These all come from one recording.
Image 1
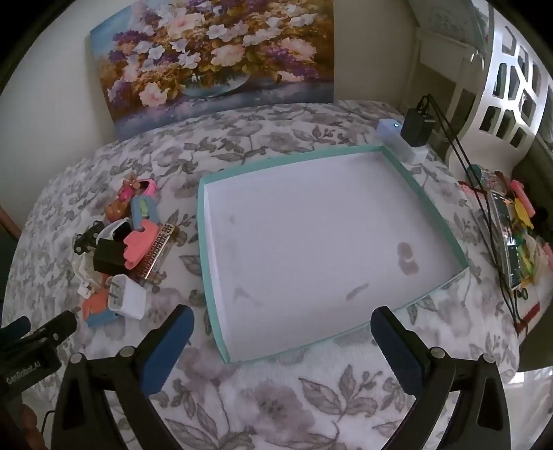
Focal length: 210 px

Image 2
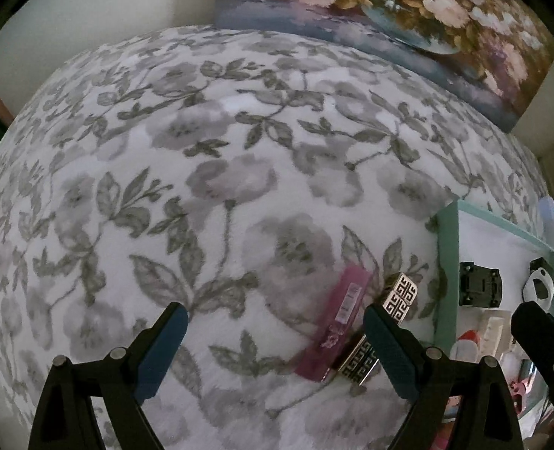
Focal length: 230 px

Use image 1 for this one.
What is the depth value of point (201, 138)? 371 mm
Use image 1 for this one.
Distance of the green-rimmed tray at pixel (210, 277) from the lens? 209 mm
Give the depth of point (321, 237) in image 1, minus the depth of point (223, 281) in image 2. 97 mm
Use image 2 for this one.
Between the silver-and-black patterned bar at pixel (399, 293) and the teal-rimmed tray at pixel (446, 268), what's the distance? 53 mm
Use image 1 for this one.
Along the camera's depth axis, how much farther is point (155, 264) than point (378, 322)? 149 mm
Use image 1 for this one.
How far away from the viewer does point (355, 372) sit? 171 mm
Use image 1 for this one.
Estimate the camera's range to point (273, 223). 257 mm
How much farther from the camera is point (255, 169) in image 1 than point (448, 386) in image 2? 242 mm
